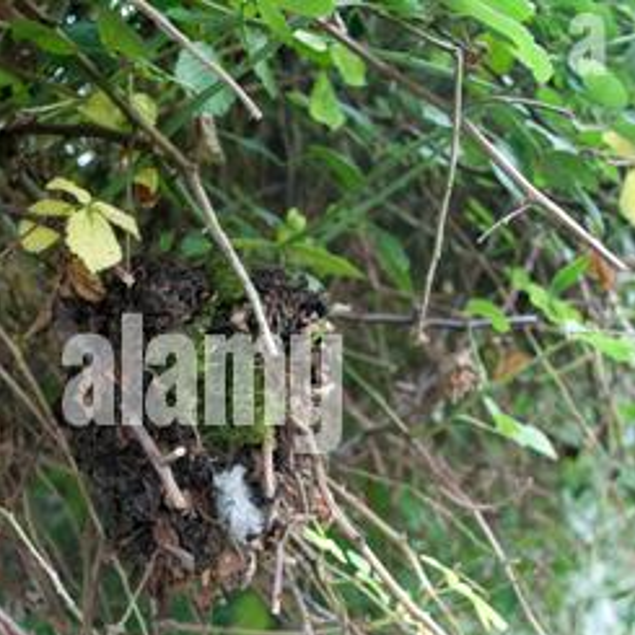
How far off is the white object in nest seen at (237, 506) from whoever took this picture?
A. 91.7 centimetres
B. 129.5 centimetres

A.

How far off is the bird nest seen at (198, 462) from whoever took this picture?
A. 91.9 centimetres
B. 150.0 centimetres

A.

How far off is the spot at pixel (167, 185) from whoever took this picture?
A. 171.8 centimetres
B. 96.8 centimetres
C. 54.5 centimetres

B.

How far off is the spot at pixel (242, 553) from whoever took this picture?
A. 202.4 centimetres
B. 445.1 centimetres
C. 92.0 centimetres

C.

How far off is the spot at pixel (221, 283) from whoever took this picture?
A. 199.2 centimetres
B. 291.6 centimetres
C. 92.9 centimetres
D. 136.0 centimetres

C.

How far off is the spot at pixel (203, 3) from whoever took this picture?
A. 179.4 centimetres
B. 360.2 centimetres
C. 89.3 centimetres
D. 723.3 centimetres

C.

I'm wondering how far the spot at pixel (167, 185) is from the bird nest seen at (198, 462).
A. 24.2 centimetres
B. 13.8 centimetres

B.

